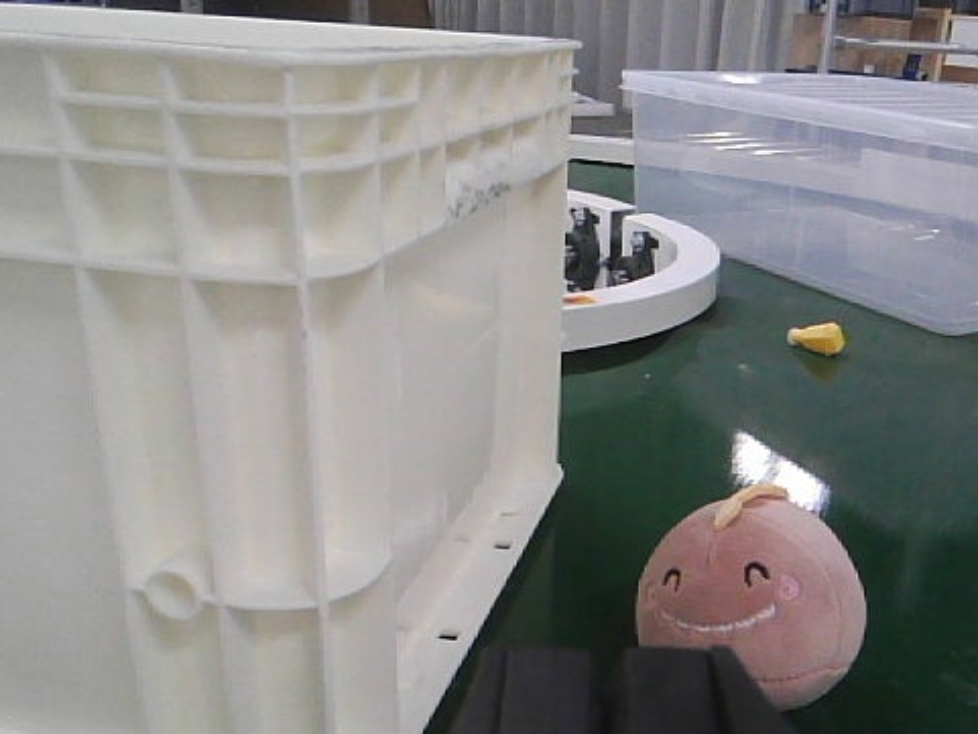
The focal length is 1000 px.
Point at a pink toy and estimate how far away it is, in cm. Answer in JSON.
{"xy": [753, 578], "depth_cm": 33.9}
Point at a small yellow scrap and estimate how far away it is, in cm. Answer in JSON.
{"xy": [824, 336], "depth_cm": 79.2}
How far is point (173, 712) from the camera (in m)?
0.291
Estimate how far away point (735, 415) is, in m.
0.662
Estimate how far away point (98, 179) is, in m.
0.231
